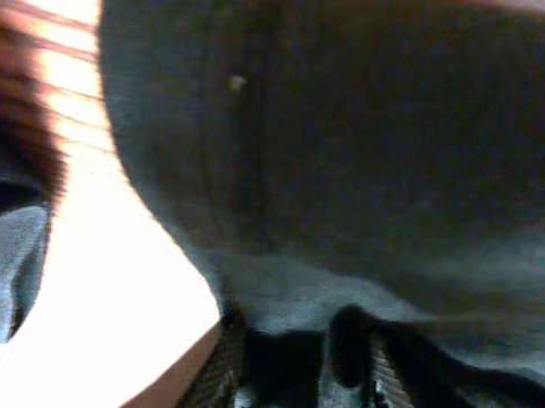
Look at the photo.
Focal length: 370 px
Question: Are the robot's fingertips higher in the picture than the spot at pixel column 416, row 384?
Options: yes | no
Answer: yes

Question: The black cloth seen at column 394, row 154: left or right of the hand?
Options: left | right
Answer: right

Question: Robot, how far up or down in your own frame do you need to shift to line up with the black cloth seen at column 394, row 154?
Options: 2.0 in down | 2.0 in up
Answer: 2.0 in up

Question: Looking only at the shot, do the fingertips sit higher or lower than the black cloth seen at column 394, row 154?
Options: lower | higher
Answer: lower

